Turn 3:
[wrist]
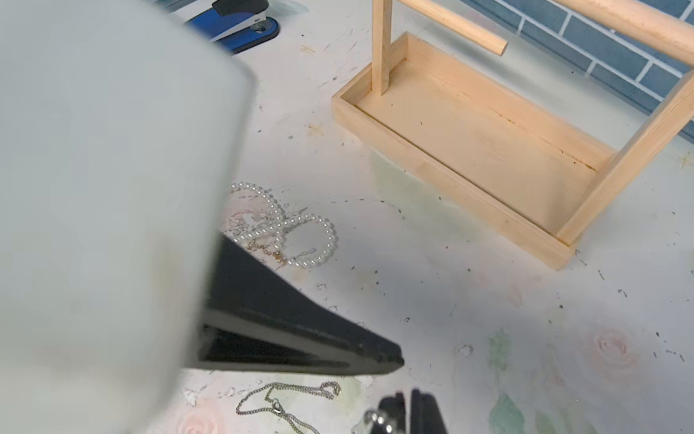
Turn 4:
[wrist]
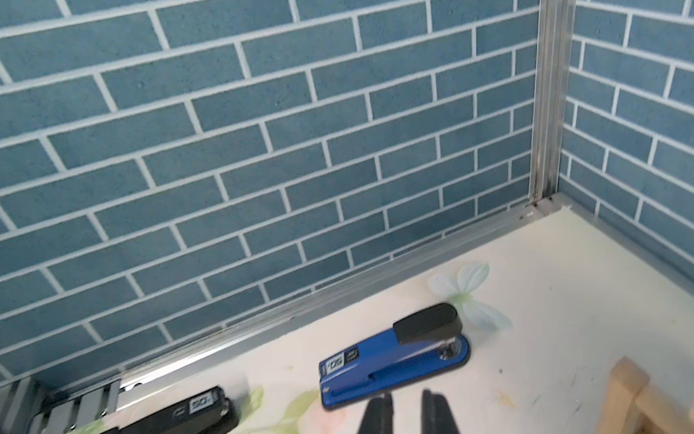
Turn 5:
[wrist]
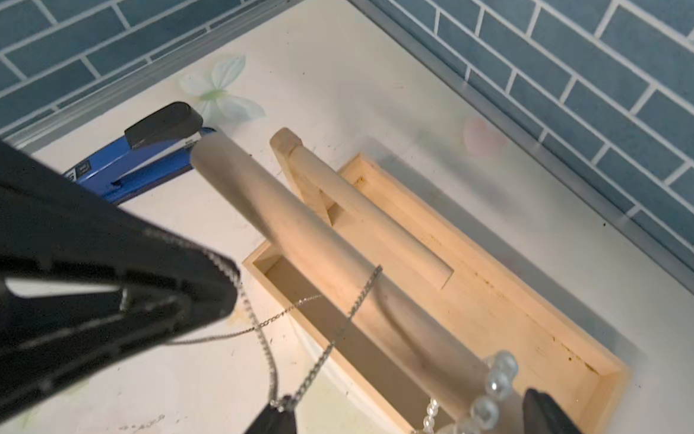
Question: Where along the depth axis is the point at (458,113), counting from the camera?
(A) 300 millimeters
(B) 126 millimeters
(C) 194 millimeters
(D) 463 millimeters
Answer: D

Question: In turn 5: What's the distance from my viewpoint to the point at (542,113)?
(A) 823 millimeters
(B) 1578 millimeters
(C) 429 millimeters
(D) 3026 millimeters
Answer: C

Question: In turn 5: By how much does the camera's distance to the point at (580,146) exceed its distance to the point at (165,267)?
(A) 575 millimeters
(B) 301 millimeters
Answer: B

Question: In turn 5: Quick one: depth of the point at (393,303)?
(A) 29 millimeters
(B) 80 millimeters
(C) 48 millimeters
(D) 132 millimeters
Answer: D

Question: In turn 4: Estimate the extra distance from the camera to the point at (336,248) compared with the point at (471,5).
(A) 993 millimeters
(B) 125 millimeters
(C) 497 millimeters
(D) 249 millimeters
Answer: B

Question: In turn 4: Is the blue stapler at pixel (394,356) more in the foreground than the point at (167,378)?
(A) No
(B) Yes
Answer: B

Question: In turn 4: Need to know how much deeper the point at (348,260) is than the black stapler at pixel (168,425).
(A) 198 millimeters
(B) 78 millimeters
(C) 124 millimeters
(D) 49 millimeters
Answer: A

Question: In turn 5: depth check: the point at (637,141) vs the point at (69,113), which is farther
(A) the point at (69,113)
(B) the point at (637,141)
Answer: A

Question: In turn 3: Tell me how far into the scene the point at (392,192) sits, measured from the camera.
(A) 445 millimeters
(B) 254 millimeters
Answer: A

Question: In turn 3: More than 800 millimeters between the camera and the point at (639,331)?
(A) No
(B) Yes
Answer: A

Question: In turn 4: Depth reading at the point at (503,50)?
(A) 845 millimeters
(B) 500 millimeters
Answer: B

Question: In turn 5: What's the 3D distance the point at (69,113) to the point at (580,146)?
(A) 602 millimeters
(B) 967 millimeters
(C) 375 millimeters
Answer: A

